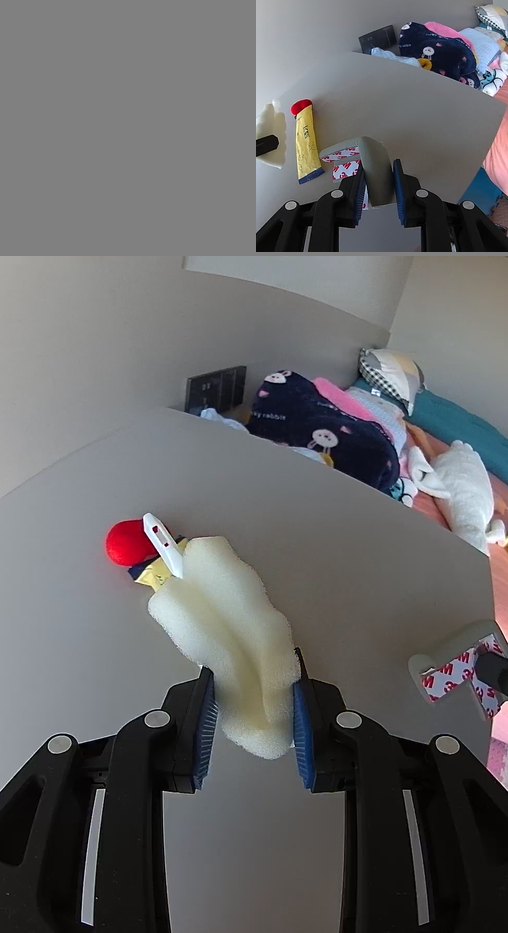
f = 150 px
> Camera-to-corner guard at pixel column 378, row 171 range? Give it in cm. Roughly is fine.
10 centimetres
> Camera-to-table at pixel column 405, row 109 range? Give it in cm. Roughly is fine.
24 centimetres
> Camera-to-point at column 386, row 190 range? Give it in cm. Roughly is fine.
10 centimetres
> Camera-to-point at column 275, row 193 range? Give it in cm. Roughly is fine.
18 centimetres
> Camera-to-point at column 404, row 243 range? Give it in cm. Roughly is fine.
12 centimetres
> Camera-to-point at column 273, row 62 range? Give it in cm. Roughly is fine.
33 centimetres
